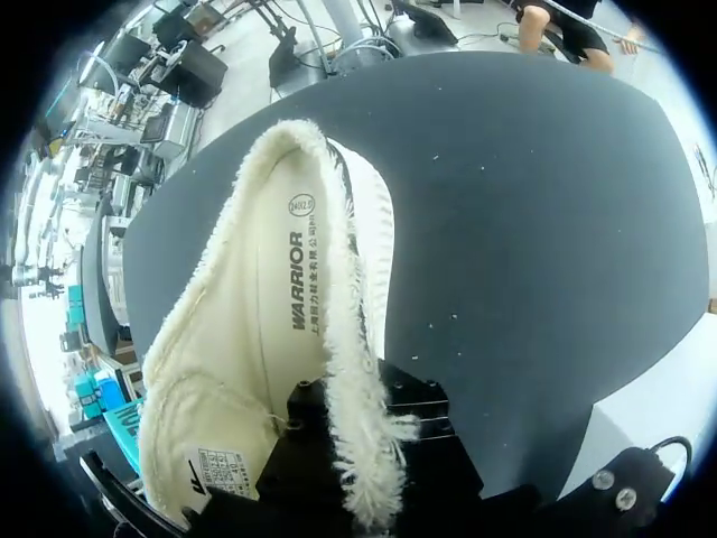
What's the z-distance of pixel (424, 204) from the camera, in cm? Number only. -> 18.8
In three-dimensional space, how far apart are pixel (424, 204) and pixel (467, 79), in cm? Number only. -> 17.3
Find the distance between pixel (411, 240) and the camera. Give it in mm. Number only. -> 189
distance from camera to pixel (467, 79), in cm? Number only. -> 18.1
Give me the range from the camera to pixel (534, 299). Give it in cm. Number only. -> 15.2
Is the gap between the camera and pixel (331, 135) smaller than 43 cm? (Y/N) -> Y.
